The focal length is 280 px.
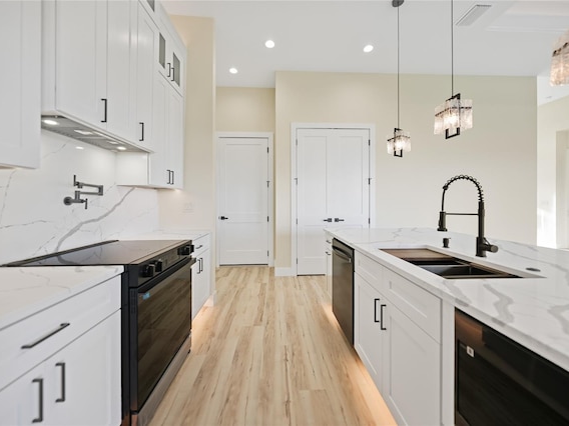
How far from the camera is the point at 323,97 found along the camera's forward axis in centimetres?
471

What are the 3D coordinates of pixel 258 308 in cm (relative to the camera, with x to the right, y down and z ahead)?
(-30, 112, 325)

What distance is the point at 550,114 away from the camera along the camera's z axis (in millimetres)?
7052

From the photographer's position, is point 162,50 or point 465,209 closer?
point 162,50

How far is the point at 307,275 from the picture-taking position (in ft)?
15.5

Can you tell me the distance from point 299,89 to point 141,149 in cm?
320

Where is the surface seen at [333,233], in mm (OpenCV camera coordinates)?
(483, 205, 2789)

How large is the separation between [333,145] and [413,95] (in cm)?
167

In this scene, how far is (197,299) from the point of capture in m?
2.71

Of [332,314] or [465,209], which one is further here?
[465,209]

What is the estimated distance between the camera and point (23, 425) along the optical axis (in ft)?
2.73

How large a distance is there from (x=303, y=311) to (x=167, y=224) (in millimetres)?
1855

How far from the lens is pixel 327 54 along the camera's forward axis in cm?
415

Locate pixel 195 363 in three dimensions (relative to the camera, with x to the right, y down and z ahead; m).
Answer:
(-0.68, 1.16, 2.13)

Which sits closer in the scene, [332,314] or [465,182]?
[332,314]

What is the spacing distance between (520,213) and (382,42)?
3875 millimetres

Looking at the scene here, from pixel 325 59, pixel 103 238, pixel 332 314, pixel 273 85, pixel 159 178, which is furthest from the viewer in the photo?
pixel 273 85

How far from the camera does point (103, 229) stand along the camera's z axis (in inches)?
86.8

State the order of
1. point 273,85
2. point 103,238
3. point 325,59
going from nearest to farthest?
1. point 103,238
2. point 325,59
3. point 273,85

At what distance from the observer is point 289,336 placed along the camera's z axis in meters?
2.56

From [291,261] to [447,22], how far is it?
3.93m

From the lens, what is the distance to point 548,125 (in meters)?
7.11

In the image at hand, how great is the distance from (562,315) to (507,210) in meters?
5.35
